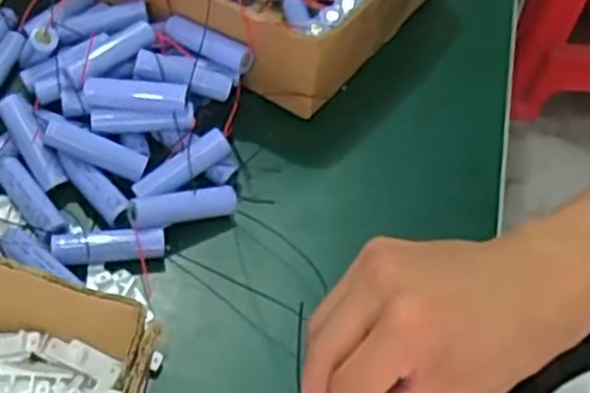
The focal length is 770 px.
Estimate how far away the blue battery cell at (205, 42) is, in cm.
52.4
